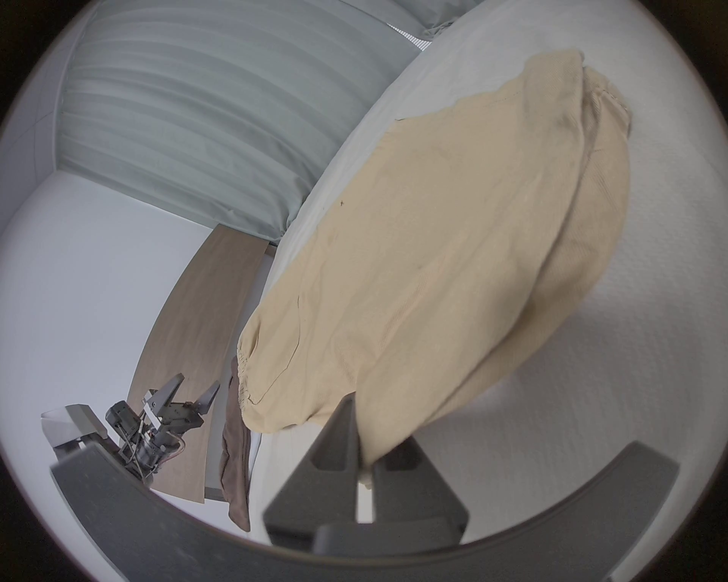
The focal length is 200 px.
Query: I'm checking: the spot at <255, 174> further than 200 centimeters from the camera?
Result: No.
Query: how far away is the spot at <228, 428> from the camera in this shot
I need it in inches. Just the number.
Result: 13.5
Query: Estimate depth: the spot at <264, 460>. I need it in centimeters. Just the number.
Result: 23.5
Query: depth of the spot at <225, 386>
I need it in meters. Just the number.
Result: 0.708
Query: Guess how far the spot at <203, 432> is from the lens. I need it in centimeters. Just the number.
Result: 54.6
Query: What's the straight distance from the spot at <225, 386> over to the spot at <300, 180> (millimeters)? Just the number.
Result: 1117
